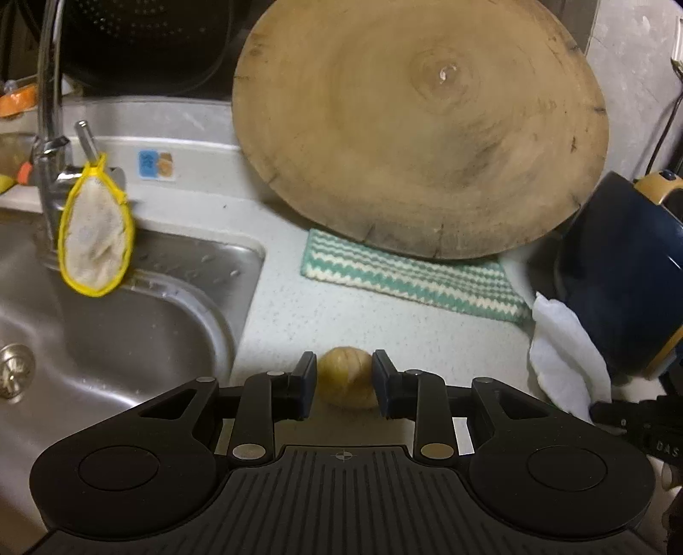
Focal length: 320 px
(1) From point (542, 48), how far is point (345, 330)? Measure in centimetres.
Solution: 34.1
(2) What's the depth to point (356, 219)? Measure in centimetres.
Solution: 29.4
(3) Estimate the real-world distance between point (324, 120) and point (327, 301). Measure in centimetres.
Solution: 15.9
(4) Estimate how far from the lens point (542, 48) is. Measure in centimetres.
Solution: 21.2
(5) depth of point (293, 49)
Measure in centimetres.
Solution: 23.7
(6) Depth ordering question: point (379, 291) in front of point (345, 330) relative to the camera? Reply YES or NO.
Solution: NO.
(7) What distance separates point (324, 120) from the camera? Measure in centimetres.
Solution: 26.2
